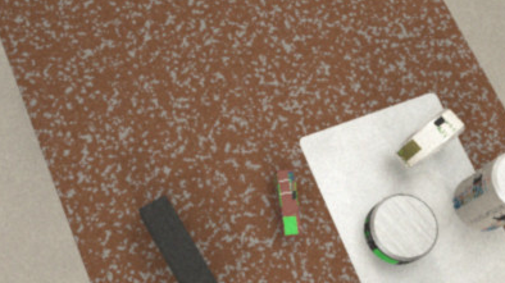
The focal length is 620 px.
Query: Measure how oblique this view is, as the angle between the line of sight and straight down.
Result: about 22°
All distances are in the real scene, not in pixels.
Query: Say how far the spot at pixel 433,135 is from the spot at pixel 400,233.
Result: about 12 centimeters
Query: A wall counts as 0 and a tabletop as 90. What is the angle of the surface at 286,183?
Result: about 89°
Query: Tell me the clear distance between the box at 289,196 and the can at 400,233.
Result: about 8 centimeters
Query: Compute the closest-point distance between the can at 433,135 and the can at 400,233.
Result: about 3 centimeters
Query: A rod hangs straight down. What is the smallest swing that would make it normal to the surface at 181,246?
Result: about 0°
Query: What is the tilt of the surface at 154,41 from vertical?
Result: about 90°
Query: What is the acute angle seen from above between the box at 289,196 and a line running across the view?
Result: about 83°
